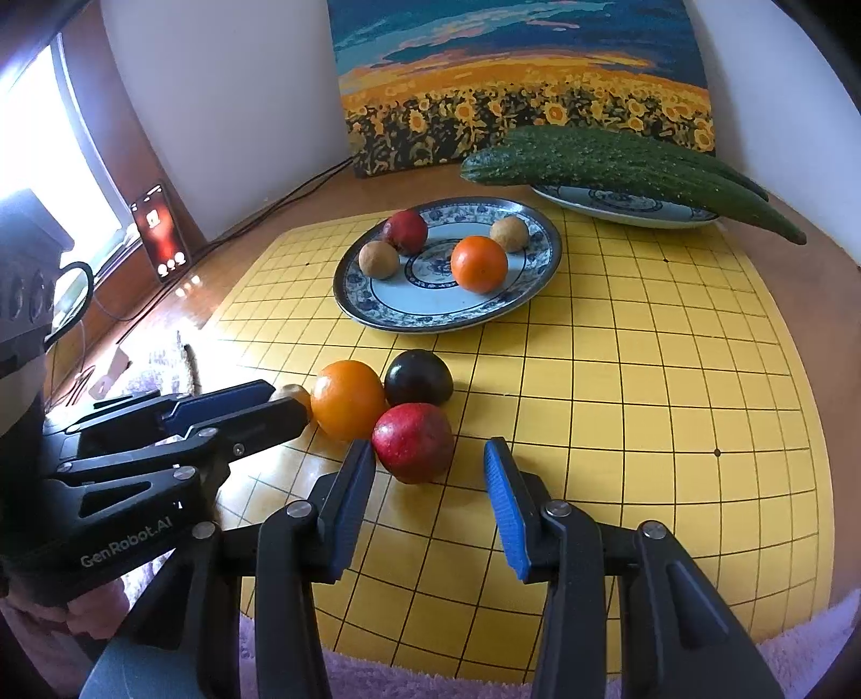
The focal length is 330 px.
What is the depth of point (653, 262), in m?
0.17
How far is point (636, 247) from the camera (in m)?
0.19
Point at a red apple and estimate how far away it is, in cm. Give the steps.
Position in the image: (414, 440)
Edge pixels: (397, 406), (433, 478)
Size in the image = sqrt((433 - 397)^2 + (478 - 406)^2) = 80 px
Actual size: about 2.9 cm
Depth = focal length * actual size / size in the image = 330 * 2.9 / 80 = 12.0 cm
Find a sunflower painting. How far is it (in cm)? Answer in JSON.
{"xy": [435, 81], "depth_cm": 30.2}
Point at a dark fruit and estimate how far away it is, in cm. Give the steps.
Position in the image: (417, 377)
Edge pixels: (384, 377), (451, 377)
Size in the image = 451 - 384 = 67 px
Actual size: about 2.8 cm
Depth = focal length * actual size / size in the image = 330 * 2.8 / 67 = 13.8 cm
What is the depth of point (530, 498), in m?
0.08
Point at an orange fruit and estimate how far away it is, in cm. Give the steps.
Position in the image: (479, 263)
Edge pixels: (451, 264), (507, 264)
Size in the image = 507 - 451 = 56 px
Actual size: about 3.0 cm
Depth = focal length * actual size / size in the image = 330 * 3.0 / 56 = 17.7 cm
